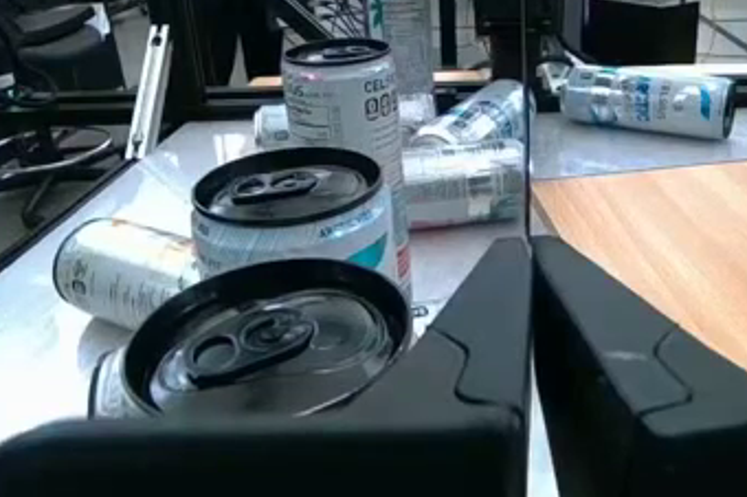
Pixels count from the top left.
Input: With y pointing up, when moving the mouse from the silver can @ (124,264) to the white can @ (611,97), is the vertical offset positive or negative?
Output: positive
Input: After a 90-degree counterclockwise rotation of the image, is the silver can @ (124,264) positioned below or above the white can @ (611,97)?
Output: below
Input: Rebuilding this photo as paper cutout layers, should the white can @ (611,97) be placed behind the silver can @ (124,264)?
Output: yes
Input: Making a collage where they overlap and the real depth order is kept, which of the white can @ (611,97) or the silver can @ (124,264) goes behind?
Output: the white can
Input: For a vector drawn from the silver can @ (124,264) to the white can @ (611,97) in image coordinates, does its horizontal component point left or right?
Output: right
